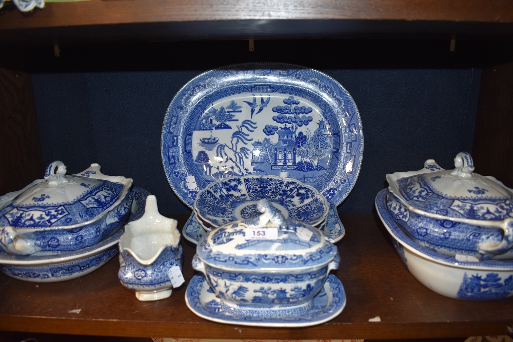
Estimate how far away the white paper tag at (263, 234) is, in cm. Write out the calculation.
Edge pixels: (245, 233), (277, 233)
True size: about 6.2 cm
Apparent size = 277 - 245 = 32 px
Focal length: about 380 px
Depth = focal length * true size / apparent size = 380 * 6.2 / 32 = 73.6 cm
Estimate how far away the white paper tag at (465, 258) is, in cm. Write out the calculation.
Edge pixels: (454, 257), (479, 260)
True size: about 4.8 cm
Apparent size = sqrt((479 - 454)^2 + (260 - 257)^2) = 25 px
Depth = focal length * true size / apparent size = 380 * 4.8 / 25 = 73.0 cm
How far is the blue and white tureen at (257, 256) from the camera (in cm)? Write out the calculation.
Edge pixels: (225, 224), (307, 306)
True size: about 21.8 cm
Apparent size = sqrt((307 - 225)^2 + (306 - 224)^2) = 116 px
Depth = focal length * true size / apparent size = 380 * 21.8 / 116 = 71.4 cm
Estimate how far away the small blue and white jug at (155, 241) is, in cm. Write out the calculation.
Edge pixels: (148, 195), (153, 300)
True size: about 22.8 cm
Apparent size = sqrt((153 - 148)^2 + (300 - 195)^2) = 105 px
Depth = focal length * true size / apparent size = 380 * 22.8 / 105 = 82.5 cm
